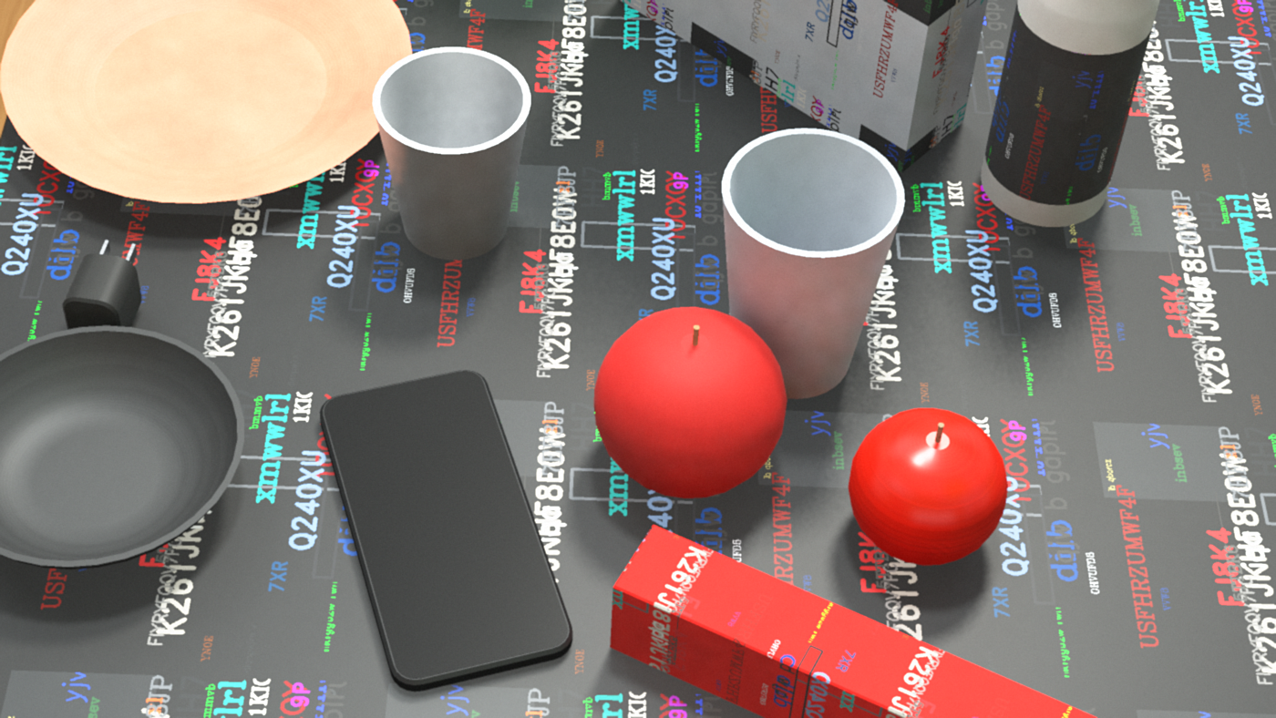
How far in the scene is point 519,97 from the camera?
41.01 inches

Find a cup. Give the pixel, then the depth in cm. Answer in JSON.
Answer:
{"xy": [807, 213], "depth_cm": 101.8}

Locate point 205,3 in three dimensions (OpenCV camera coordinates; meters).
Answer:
(-0.226, -0.186, 1.181)

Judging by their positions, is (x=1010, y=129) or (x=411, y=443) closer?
(x=411, y=443)

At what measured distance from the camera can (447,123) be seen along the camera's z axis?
1078mm

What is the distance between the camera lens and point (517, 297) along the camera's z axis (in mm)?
1060

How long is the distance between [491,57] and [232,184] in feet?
0.464

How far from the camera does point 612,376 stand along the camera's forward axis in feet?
3.118

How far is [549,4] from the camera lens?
1.200 metres

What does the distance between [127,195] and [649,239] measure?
24.8cm

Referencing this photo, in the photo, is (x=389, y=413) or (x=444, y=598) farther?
(x=389, y=413)

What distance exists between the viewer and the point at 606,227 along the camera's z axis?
3.584 feet

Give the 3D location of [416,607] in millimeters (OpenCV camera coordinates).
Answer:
(-91, 103, 932)

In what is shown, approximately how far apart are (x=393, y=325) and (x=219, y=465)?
0.391 ft

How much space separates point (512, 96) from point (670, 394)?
0.636 ft

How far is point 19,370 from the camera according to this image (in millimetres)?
990

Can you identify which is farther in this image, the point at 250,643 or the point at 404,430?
the point at 404,430

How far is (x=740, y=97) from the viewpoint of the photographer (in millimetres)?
1157

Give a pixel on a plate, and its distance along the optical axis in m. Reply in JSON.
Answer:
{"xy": [199, 90], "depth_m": 1.139}
